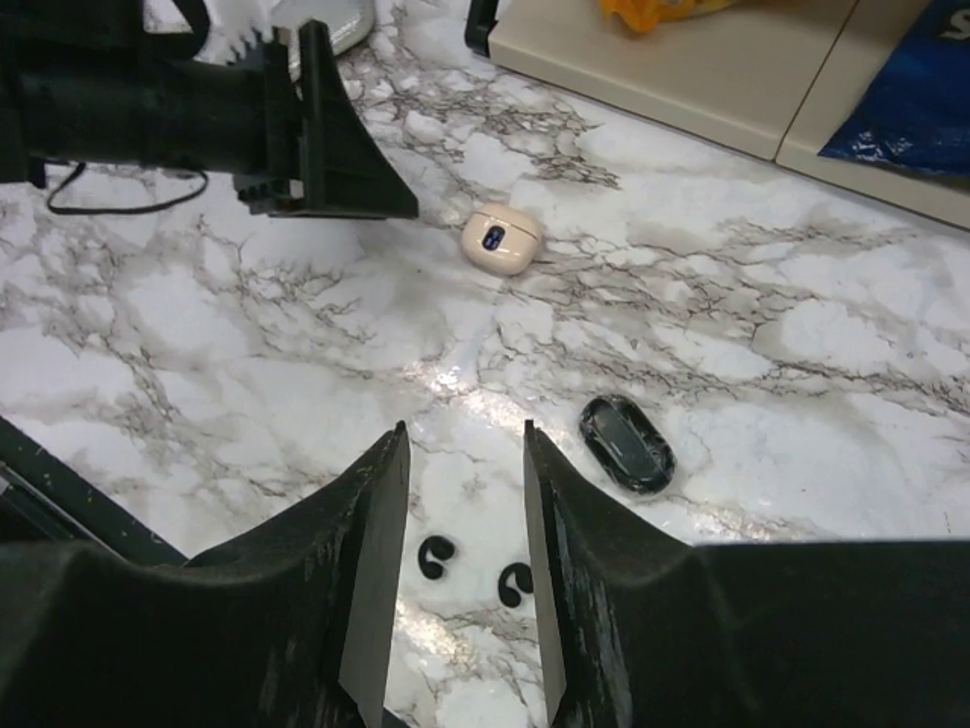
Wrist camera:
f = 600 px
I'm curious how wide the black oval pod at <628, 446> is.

approximately 38 millimeters

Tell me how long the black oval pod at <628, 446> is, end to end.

approximately 66 millimeters

